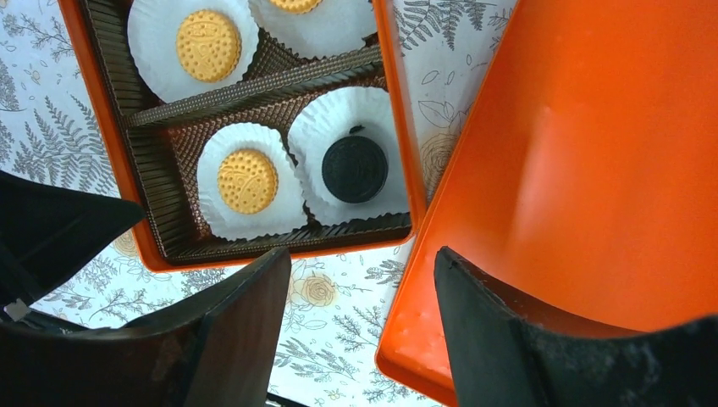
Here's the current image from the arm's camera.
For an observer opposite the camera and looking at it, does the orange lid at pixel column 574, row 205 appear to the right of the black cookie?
no
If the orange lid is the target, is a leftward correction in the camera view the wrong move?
yes
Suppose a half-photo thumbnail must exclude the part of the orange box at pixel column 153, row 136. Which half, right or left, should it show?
right
